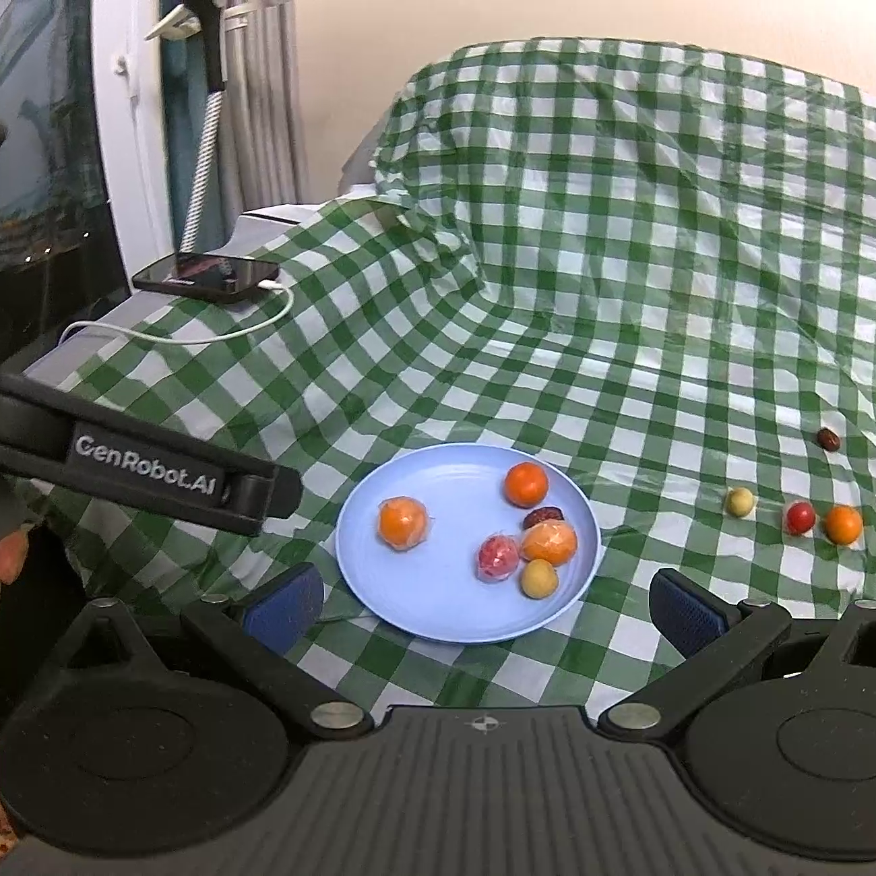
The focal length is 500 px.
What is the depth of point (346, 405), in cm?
47.5
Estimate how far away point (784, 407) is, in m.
0.529
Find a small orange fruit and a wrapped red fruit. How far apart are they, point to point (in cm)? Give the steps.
Small orange fruit: pixel (843, 524), depth ≈ 37.0 cm
Wrapped red fruit: pixel (496, 558), depth ≈ 34.9 cm
Offset in the image plane ≈ 31.7 cm
Depth offset = 37.0 − 34.9 = 2.1 cm
Straight-line distance = √(offset in the image plane² + depth offset²) = √(31.7² + 2.1²) = 31.8 cm
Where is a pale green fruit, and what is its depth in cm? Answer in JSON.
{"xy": [739, 503], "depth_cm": 40.6}
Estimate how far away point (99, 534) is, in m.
0.254
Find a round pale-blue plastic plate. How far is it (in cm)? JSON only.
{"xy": [424, 607], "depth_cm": 33.9}
